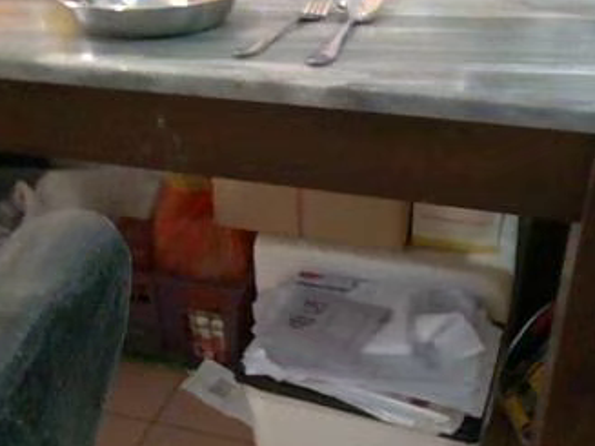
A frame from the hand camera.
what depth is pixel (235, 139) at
Somewhere near 22.4 in.
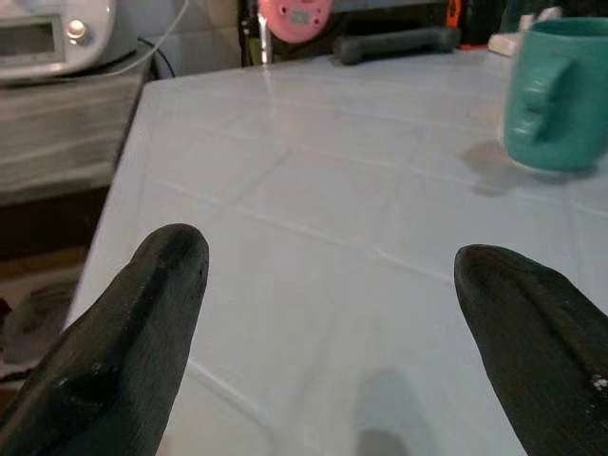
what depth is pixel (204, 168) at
Somewhere near 13.4 in.
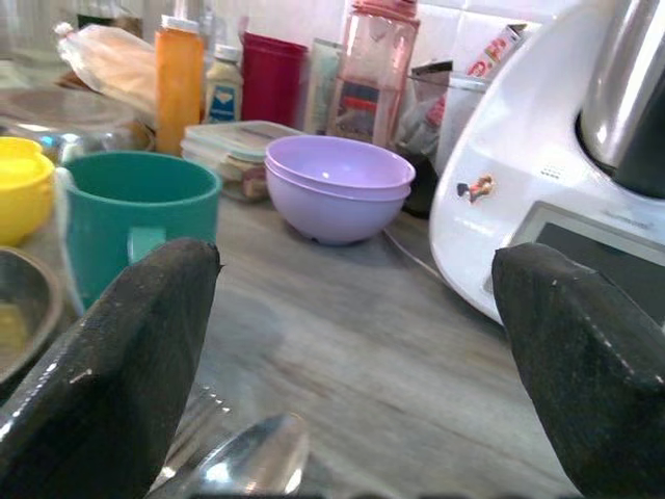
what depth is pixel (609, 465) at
Somewhere near 2.4 in.
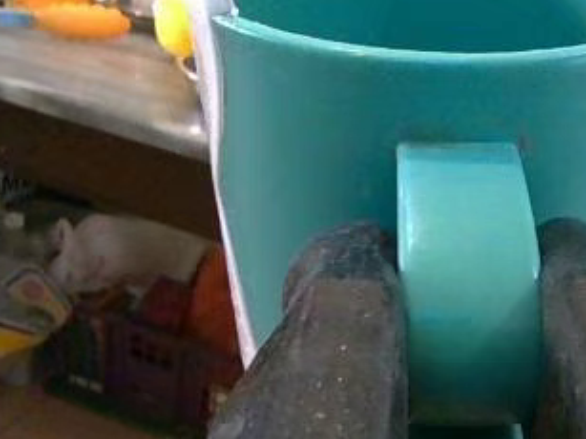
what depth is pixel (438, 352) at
Somewhere near 2.9 in.
